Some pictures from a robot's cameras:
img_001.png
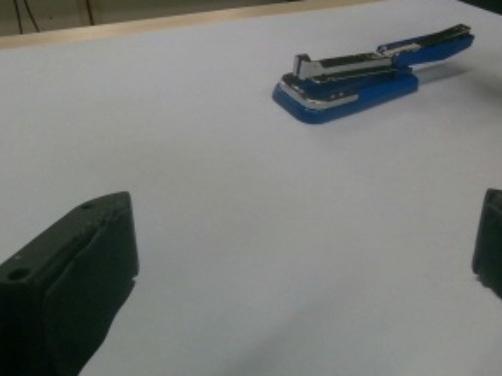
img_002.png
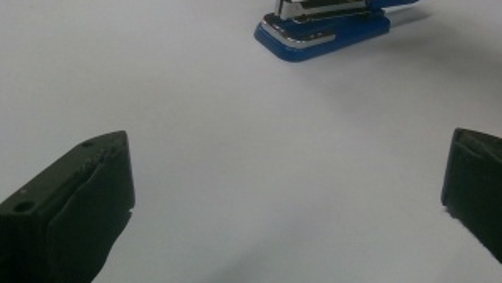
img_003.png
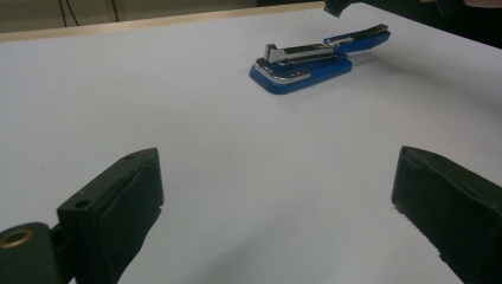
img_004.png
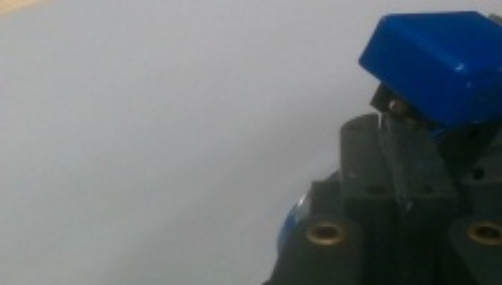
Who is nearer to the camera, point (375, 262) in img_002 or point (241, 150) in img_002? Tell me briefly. Point (375, 262) in img_002 is nearer.
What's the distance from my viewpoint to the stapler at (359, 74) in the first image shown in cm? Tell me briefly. It's roughly 29.9 cm from the lens.
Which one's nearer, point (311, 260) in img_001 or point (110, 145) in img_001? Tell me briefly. The closer one is point (311, 260) in img_001.
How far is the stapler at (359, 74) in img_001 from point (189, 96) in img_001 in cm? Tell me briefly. Close to 14.0 cm.
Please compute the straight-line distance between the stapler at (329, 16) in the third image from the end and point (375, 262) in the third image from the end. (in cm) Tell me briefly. Just about 20.4 cm.
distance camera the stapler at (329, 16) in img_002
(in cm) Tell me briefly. The stapler at (329, 16) in img_002 sits about 28.5 cm away.
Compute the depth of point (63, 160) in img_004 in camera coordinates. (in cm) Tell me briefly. It's roughly 18.6 cm from the lens.
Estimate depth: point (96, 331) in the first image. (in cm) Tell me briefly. Roughly 7.6 cm from the viewpoint.
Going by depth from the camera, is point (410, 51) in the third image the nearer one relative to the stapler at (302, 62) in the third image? No
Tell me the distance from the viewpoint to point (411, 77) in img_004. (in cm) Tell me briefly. Somewhere near 8.9 cm.
